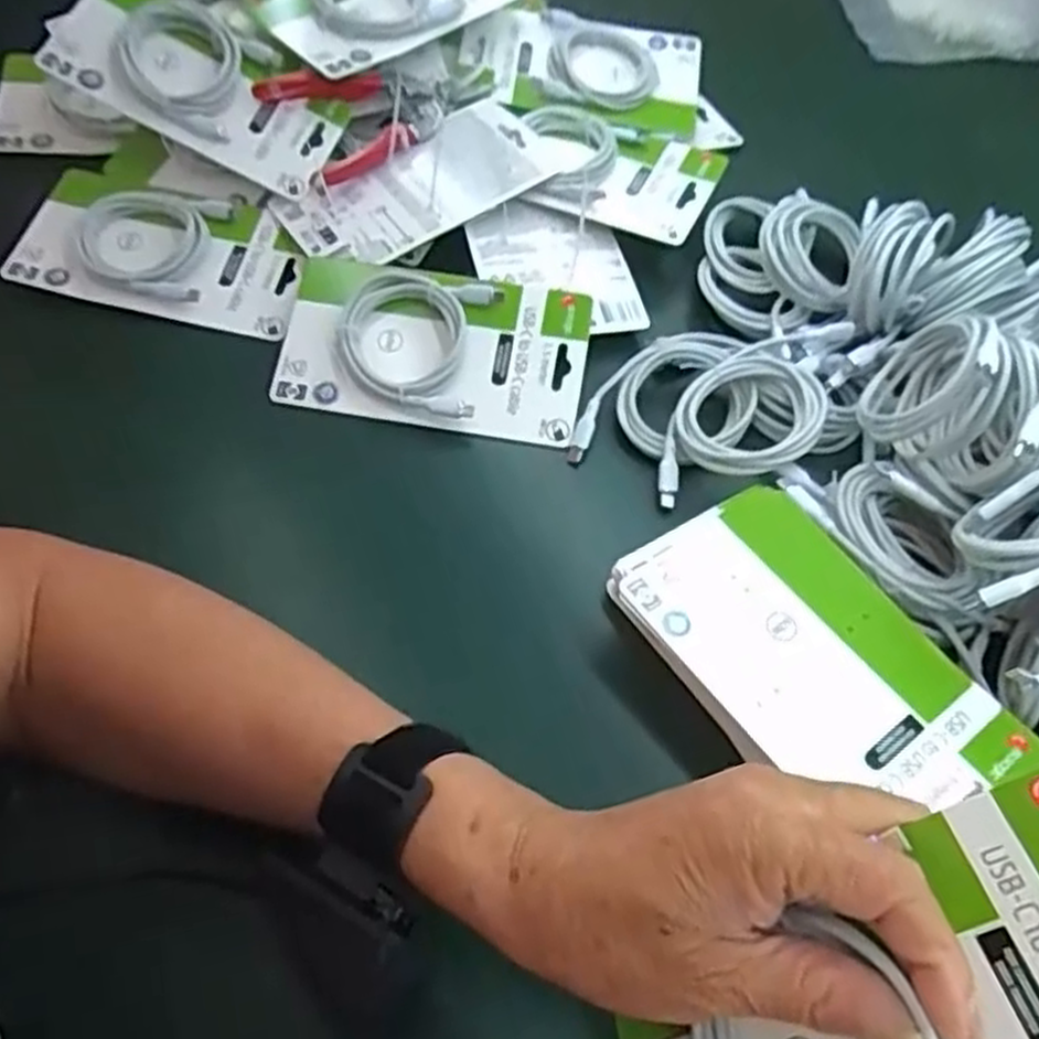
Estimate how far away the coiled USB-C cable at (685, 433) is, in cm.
50.2
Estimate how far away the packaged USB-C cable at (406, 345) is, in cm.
52.4
